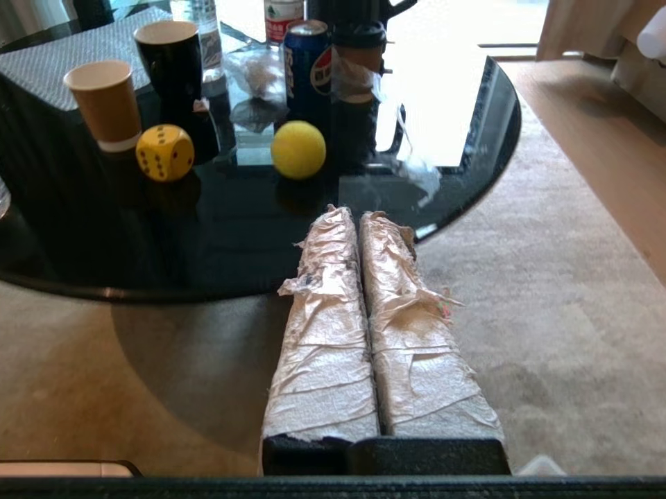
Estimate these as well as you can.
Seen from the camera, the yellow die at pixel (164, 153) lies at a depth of 0.52m.
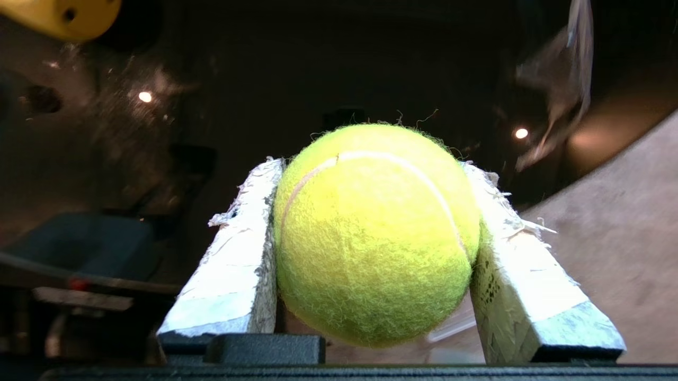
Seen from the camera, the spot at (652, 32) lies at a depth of 0.22m.
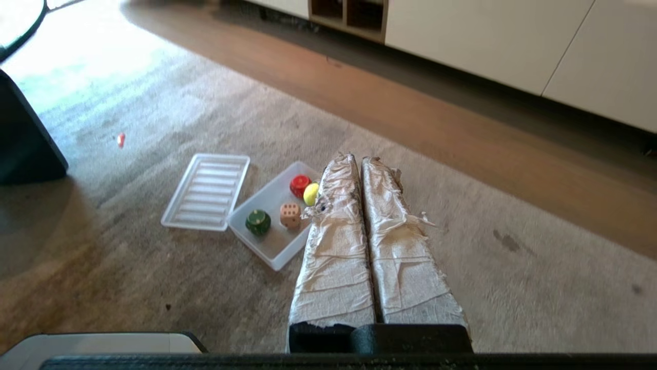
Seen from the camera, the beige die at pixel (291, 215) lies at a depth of 0.86m.
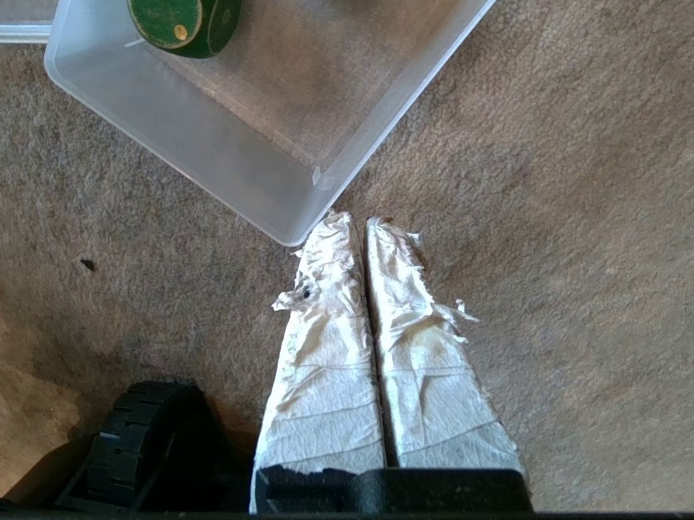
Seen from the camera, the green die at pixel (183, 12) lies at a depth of 0.27m.
